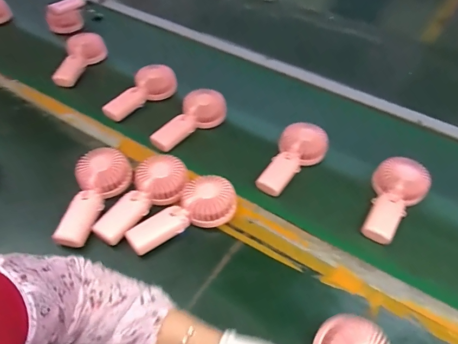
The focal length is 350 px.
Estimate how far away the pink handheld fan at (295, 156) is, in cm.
64.4
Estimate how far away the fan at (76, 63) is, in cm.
82.6
